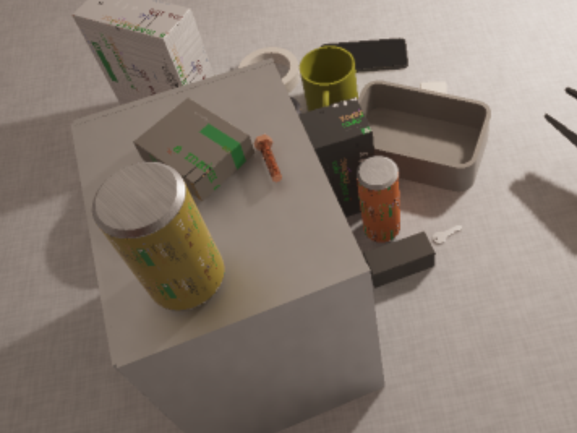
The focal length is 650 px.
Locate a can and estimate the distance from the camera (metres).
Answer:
(159, 234), 0.463 metres

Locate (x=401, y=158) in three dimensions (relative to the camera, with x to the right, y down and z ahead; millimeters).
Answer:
(161, -84, 913)

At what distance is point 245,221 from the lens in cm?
59.6

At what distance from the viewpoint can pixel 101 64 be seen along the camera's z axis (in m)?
1.00

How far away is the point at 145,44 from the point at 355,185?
0.34m

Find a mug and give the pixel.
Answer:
(328, 70)

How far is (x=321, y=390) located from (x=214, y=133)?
1.006 ft

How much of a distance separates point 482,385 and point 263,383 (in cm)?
28.2

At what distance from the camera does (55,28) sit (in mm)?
1278

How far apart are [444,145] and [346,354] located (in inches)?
17.09

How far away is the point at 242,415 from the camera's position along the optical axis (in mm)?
703

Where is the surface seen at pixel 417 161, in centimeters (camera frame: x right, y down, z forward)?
(18.3, -7.9, 90.3)

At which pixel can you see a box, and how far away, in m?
(141, 42), 0.904 m

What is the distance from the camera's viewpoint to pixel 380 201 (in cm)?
81.2

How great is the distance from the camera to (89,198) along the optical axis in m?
0.64

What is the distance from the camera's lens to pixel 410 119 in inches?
39.83

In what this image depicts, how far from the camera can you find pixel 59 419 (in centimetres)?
83.9
